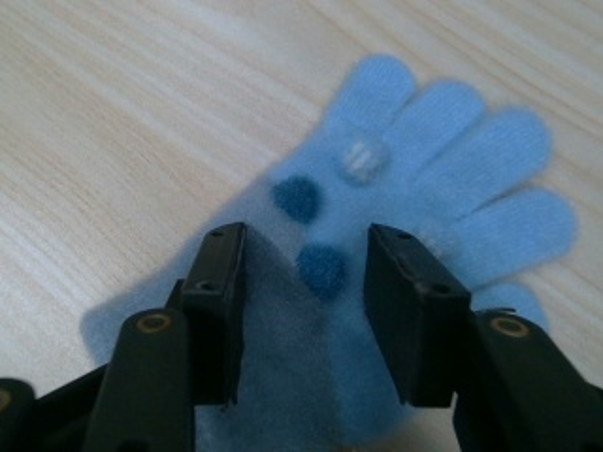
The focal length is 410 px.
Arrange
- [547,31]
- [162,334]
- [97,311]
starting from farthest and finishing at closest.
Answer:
[547,31] > [97,311] > [162,334]

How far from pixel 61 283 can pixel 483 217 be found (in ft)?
0.386

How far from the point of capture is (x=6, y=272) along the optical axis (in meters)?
0.108

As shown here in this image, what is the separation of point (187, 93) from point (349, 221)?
0.064 metres

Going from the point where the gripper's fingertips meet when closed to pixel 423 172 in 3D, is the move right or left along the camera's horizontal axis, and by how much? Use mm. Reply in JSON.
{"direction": "right", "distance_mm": 34}

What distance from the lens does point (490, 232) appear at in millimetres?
115

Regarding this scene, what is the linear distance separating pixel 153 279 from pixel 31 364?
0.129 ft

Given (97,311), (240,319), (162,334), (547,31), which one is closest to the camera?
(162,334)

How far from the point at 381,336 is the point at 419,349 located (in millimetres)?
15

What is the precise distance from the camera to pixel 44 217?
4.38 inches

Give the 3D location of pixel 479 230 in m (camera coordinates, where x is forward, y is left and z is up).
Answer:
(0.115, -0.048, -0.001)

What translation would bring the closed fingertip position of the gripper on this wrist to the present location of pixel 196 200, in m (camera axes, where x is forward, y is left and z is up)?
(0.003, 0.029, 0.014)

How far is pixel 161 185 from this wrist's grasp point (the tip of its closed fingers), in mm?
43

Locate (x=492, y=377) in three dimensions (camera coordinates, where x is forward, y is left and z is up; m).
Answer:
(0.058, -0.026, -0.021)

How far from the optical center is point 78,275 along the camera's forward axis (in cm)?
10.9

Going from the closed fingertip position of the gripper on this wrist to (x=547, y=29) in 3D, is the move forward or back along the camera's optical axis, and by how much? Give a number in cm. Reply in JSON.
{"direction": "forward", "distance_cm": 2.1}

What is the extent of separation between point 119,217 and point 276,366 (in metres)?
0.060

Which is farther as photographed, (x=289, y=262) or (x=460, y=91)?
(x=460, y=91)

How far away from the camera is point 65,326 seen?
0.106 metres

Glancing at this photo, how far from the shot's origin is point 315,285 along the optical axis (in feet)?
0.309

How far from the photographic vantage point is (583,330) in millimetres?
116

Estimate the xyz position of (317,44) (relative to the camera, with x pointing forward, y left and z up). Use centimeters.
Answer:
(12.8, -0.5, 5.6)

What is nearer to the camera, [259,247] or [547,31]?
[259,247]

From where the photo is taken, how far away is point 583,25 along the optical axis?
0.441 ft

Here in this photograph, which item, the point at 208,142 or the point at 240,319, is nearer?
the point at 240,319

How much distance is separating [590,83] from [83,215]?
0.155 metres

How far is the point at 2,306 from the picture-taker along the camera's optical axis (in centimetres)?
10.6
